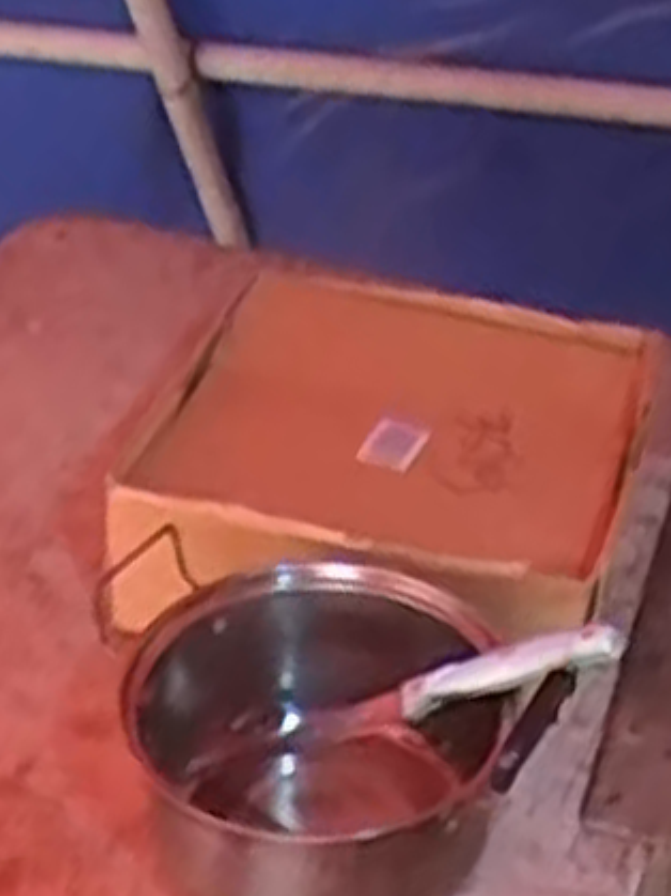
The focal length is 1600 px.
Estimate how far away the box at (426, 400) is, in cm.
95.1
